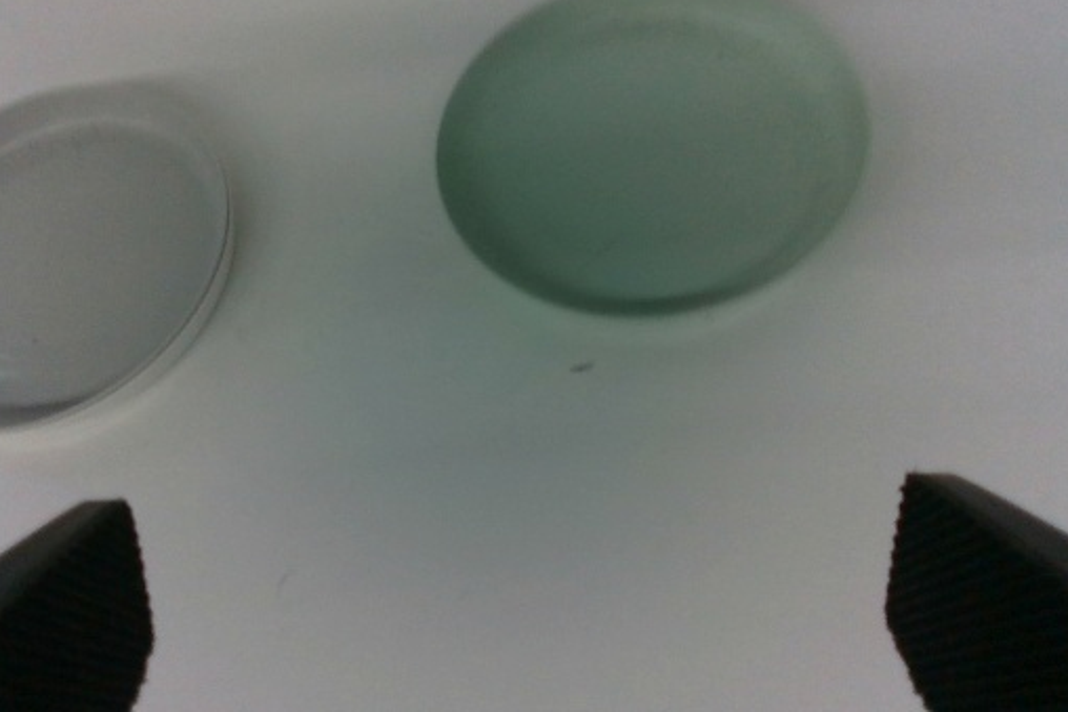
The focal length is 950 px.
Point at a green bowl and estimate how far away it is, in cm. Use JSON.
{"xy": [654, 143], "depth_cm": 43.3}
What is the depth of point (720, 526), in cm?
35.5
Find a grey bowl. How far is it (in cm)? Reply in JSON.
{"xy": [45, 271], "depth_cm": 46.1}
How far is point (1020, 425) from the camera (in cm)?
35.1
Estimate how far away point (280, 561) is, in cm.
37.7
